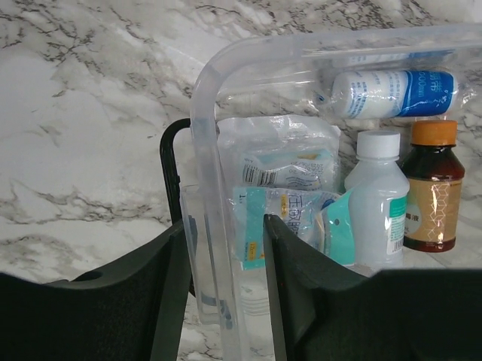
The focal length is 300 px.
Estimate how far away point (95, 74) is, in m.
0.202
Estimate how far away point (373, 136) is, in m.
0.209
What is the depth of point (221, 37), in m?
0.206
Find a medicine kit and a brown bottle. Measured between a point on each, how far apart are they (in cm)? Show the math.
Medicine kit: pixel (283, 104), depth ≈ 22.4 cm
Brown bottle: pixel (432, 168), depth ≈ 21.2 cm
Gap in the image plane ≈ 11.7 cm
Depth gap = 22.4 - 21.2 = 1.2 cm
Straight-line distance = √(gap in the image plane² + depth gap²) = √(11.7² + 1.2²) = 11.8 cm
